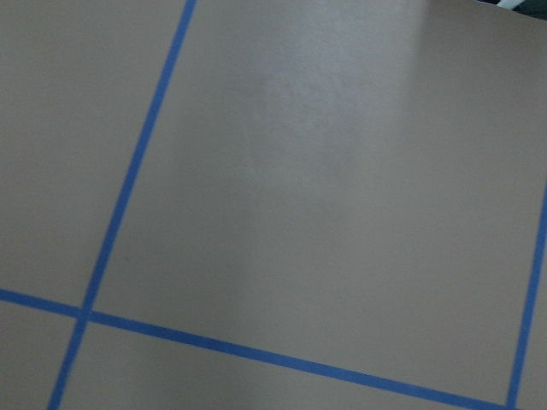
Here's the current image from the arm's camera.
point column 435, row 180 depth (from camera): 38.6 centimetres.
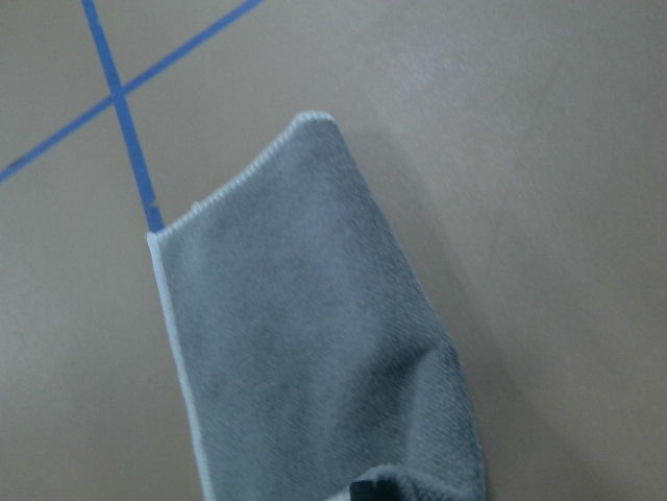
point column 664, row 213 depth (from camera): 19.9 centimetres.
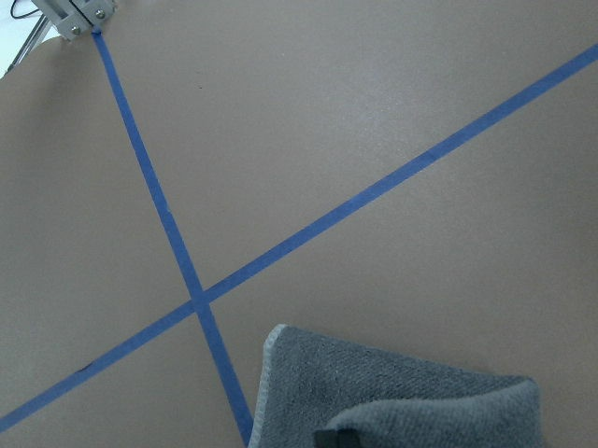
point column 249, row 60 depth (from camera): 38.5 centimetres.
